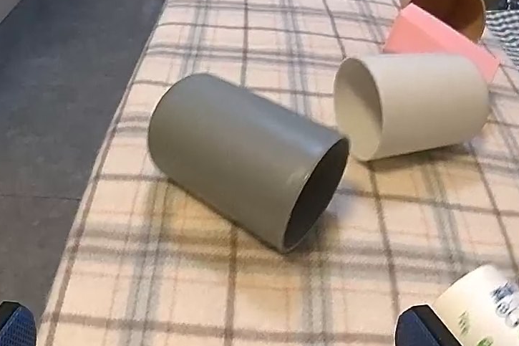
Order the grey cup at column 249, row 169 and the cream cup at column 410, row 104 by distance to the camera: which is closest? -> the grey cup
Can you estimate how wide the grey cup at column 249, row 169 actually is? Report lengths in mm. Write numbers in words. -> sixty-nine millimetres
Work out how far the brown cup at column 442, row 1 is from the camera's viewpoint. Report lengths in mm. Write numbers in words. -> four hundred nine millimetres
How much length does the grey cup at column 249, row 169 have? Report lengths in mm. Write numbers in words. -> one hundred twenty millimetres
